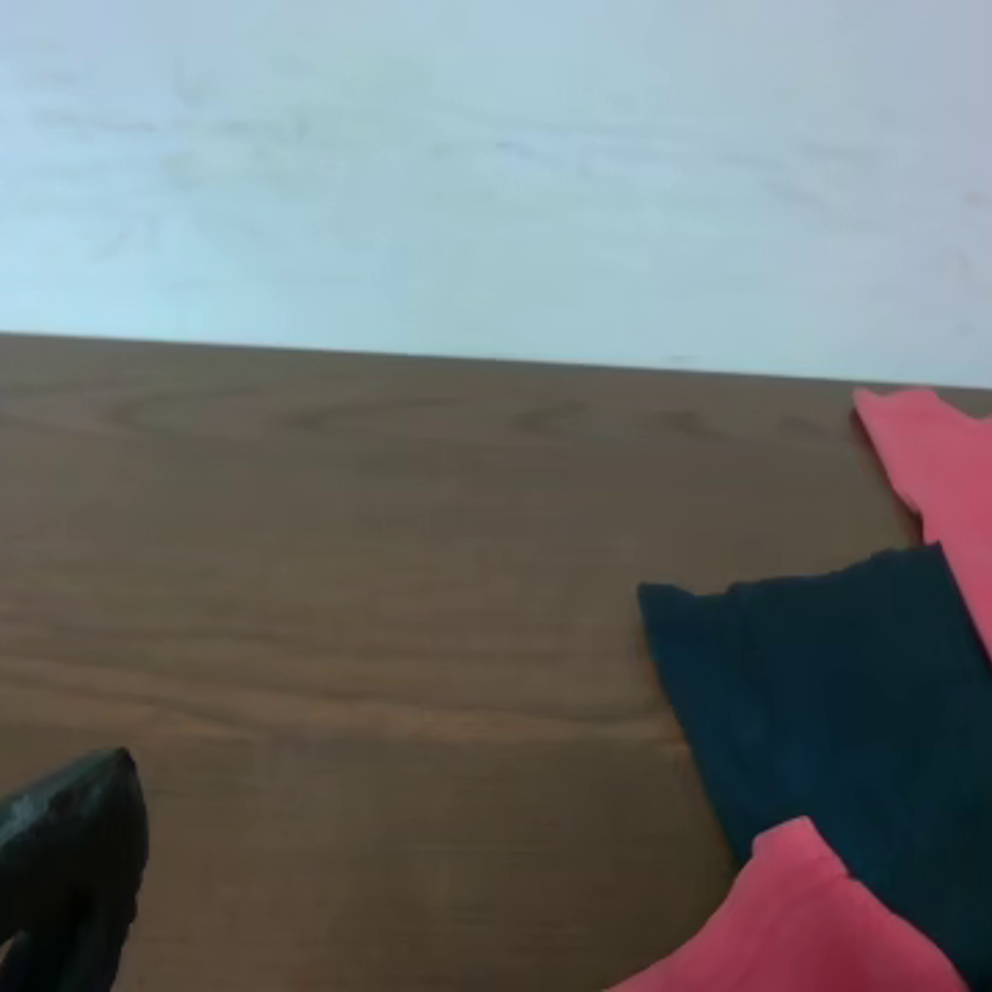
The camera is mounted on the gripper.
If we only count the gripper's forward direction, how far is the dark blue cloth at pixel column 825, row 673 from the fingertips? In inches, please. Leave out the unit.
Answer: 9
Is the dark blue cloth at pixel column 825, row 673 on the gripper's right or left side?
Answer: right
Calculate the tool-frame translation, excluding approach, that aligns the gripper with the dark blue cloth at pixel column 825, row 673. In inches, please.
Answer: 4 right, then 6 down
